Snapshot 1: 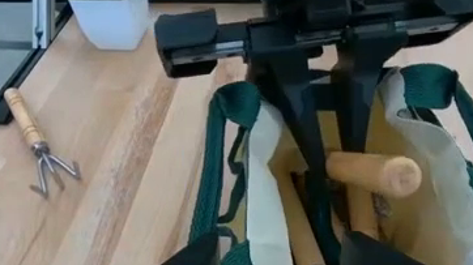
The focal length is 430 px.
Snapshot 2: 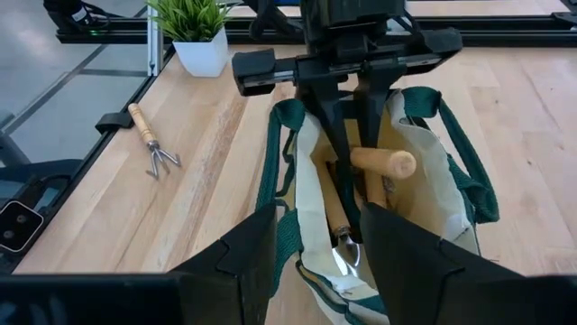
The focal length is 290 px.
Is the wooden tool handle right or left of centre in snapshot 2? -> Right
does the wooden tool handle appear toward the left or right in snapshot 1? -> Right
